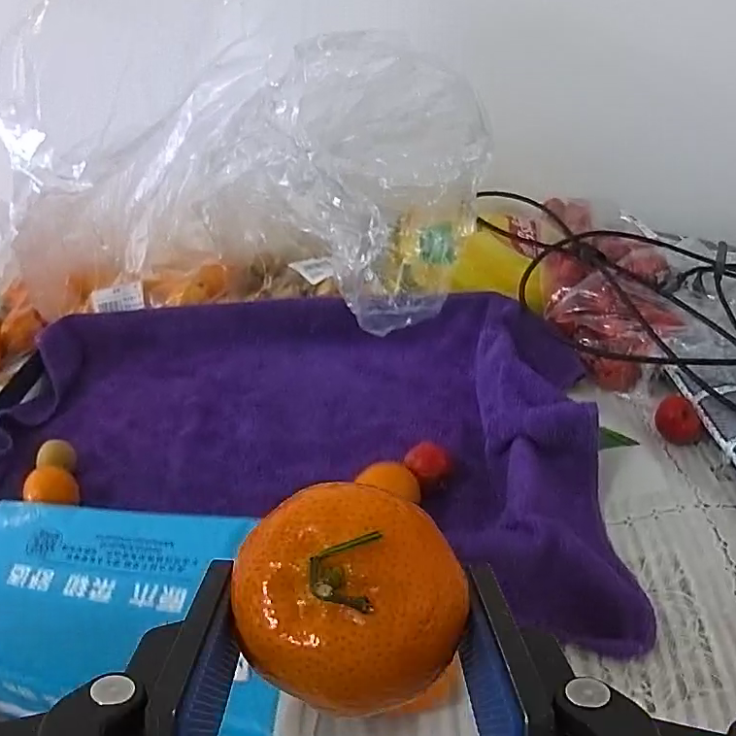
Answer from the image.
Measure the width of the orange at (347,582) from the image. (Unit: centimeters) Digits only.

4.2

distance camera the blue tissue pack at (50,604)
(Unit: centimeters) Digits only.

18.9

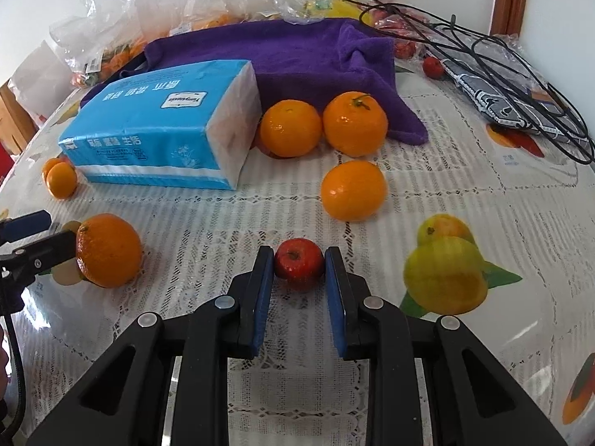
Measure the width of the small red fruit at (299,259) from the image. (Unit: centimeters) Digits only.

2.3

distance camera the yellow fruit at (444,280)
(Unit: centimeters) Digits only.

11.2

